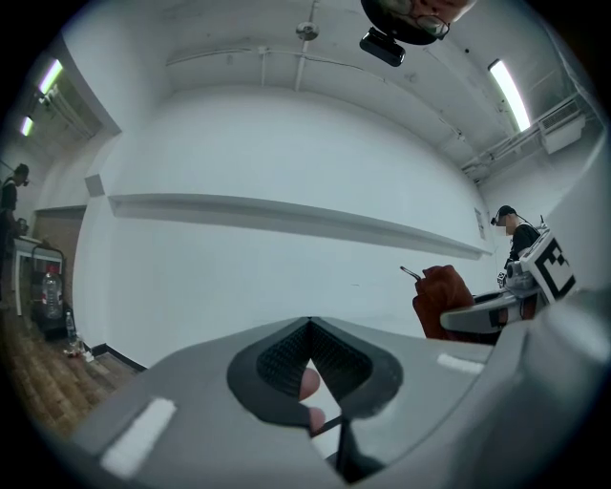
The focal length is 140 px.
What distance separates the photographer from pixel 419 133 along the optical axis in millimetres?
1428

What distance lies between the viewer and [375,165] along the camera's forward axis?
1.08m

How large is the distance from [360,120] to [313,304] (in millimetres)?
1813

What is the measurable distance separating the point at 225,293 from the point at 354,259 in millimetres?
913

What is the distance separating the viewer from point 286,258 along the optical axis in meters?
0.93

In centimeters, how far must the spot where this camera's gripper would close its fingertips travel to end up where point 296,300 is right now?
84.1

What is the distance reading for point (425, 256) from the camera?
3.986ft

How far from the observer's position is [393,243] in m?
1.15

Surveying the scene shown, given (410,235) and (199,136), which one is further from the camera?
(410,235)

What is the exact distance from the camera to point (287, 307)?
0.87 m

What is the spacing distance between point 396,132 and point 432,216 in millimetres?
1117

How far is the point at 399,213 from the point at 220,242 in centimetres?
134.6

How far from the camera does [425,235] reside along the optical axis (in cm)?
115.8

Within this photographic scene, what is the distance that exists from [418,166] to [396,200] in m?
0.76

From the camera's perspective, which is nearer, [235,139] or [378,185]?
[235,139]

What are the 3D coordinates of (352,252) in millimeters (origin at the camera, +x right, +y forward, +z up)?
(344, 1040, -59)

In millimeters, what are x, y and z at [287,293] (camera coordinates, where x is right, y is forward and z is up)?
(-119, 888, -314)

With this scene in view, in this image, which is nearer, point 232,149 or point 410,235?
point 232,149

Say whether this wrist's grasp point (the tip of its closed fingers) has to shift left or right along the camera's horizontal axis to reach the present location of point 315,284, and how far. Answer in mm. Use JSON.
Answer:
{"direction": "right", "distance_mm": 52}

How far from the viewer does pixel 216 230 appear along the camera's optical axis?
86.7 centimetres

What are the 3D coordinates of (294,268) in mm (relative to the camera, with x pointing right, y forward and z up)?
(-78, 929, -158)

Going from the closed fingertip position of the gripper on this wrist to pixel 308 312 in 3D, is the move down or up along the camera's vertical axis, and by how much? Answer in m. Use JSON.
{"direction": "down", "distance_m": 0.392}

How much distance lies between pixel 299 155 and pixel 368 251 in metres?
0.89

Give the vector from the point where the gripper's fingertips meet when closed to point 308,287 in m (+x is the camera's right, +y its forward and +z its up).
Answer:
(0.007, 0.814, -0.226)

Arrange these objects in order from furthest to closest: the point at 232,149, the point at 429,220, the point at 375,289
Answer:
the point at 429,220, the point at 375,289, the point at 232,149

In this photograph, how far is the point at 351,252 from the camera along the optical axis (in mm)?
1038

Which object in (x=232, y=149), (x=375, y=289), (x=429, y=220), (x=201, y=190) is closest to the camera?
(x=201, y=190)
